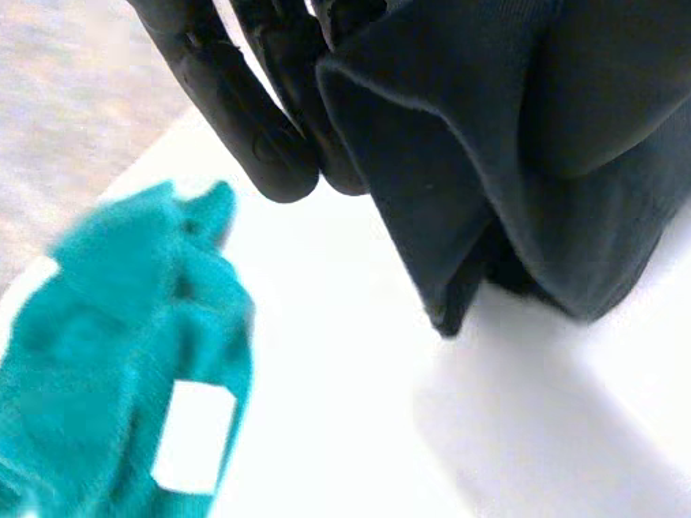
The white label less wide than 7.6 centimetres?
yes
